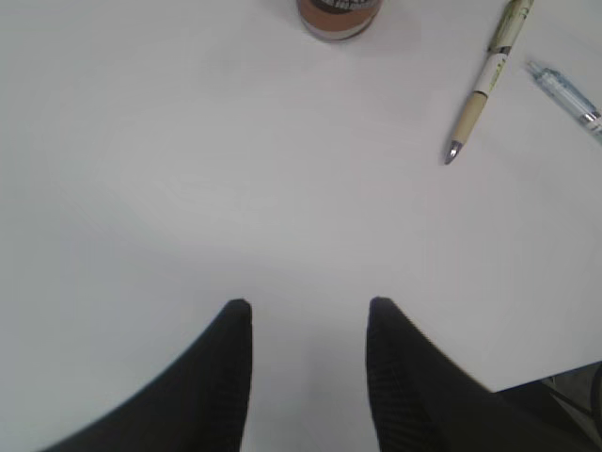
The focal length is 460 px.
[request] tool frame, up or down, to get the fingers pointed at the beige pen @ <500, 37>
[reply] Up.
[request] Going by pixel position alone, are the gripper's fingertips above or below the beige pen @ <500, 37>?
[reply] Below.
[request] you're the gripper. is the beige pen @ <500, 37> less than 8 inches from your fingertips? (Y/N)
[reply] N.
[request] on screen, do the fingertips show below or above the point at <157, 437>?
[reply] Above.
